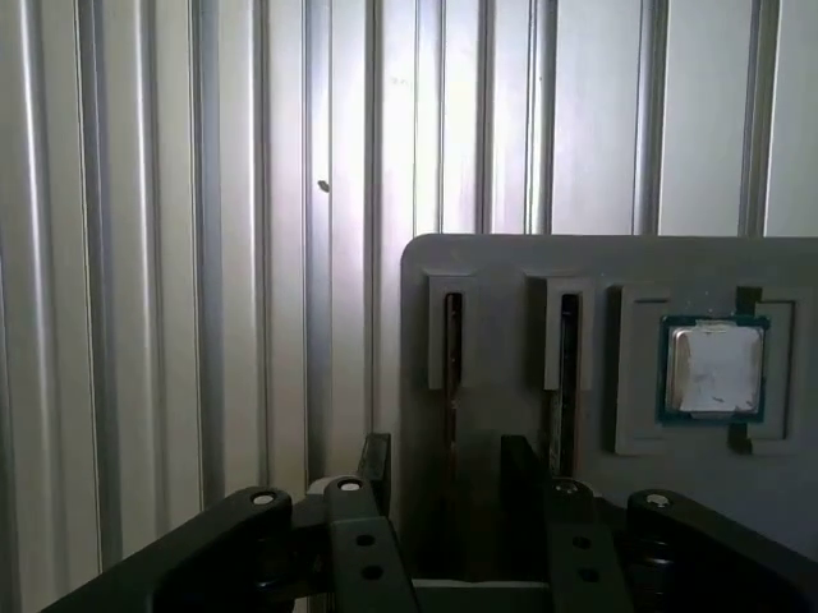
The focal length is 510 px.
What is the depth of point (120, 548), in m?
0.192
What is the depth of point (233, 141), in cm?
17.9
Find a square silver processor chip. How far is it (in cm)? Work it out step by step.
Position in the image: (713, 356)
Endpoints: (667, 368), (762, 368)
Size in pixels = 762 - 667 = 95 px
Actual size ~ 3.2 cm
Distance from the camera = focal length * actual size / size in pixels = 510 * 3.2 / 95 = 17.2 cm
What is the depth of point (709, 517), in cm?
10.1
